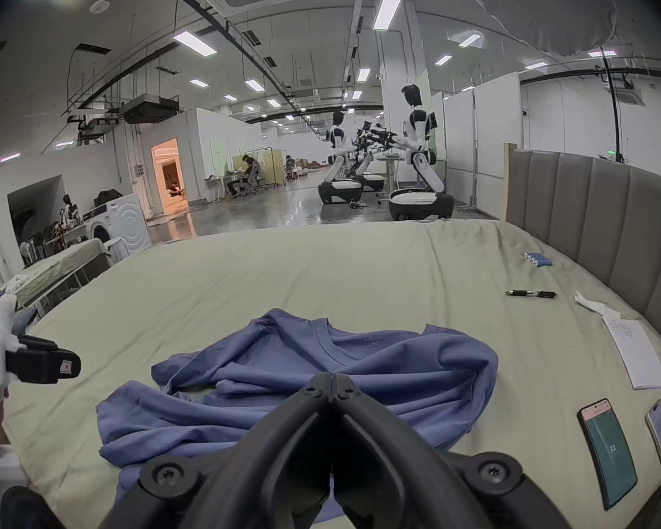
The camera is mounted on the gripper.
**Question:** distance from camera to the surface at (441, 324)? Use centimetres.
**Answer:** 36.6 cm.

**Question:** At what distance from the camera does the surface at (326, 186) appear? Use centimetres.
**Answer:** Maybe 375.3 cm.

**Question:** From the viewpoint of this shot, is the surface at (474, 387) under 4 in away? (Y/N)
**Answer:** N

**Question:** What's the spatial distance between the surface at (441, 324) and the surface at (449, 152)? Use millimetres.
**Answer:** About 4091 mm apart.

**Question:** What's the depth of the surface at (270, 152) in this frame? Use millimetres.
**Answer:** Maybe 6906 mm.

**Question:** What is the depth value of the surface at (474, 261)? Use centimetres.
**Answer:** I'd say 57.4 cm.

